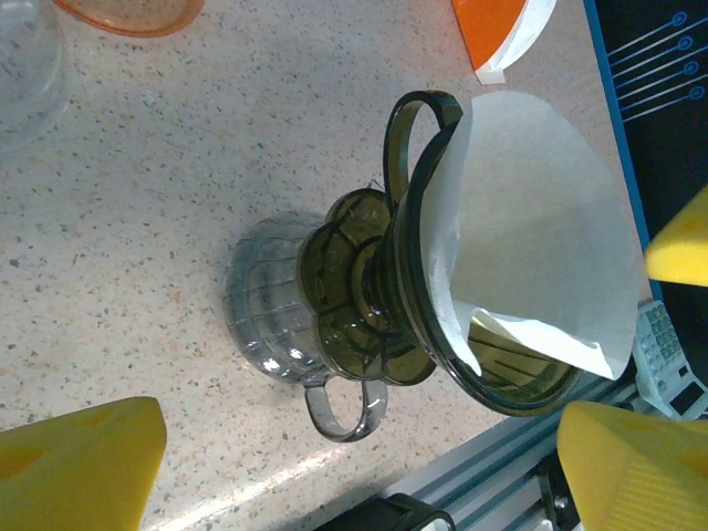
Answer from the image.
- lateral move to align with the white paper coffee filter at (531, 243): 7.2 cm to the right
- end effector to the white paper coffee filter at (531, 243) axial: 9.9 cm
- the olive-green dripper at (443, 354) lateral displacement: 2.3 cm to the right
